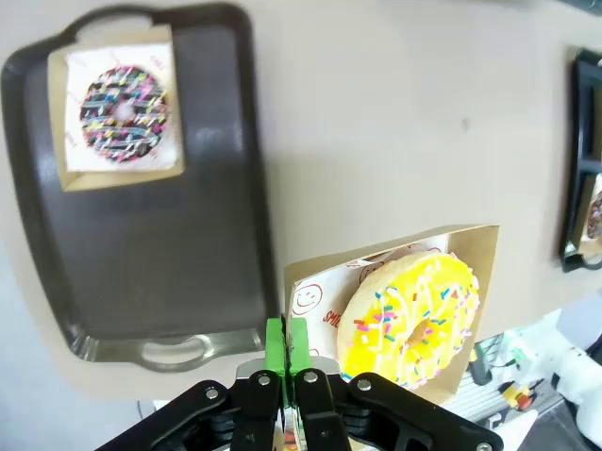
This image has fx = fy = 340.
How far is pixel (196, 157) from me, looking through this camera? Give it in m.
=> About 0.338 metres from the camera.
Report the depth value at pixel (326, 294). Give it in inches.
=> I'd estimate 6.2 inches.
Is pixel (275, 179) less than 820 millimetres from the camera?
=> Yes.
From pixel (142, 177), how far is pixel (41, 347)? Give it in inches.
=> approx 12.5 inches
